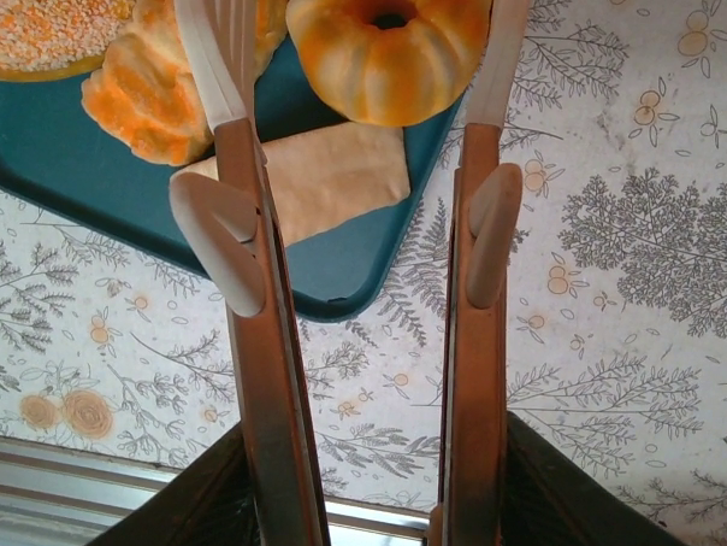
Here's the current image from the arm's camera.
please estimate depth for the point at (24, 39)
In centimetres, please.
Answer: Around 21.9 cm
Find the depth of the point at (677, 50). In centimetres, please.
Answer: Around 22.5 cm
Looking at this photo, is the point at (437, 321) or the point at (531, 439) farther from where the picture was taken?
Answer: The point at (437, 321)
